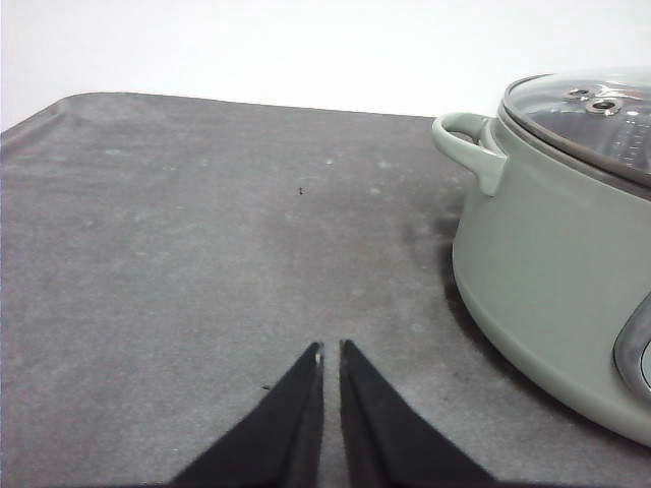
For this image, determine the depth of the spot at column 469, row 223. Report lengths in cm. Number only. 30.8
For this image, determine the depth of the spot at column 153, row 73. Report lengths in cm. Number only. 68.5
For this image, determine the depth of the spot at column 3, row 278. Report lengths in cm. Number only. 32.2
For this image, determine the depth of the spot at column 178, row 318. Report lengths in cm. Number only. 30.2
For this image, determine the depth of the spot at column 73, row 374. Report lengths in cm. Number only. 25.8
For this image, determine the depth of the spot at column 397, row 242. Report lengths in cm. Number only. 40.5
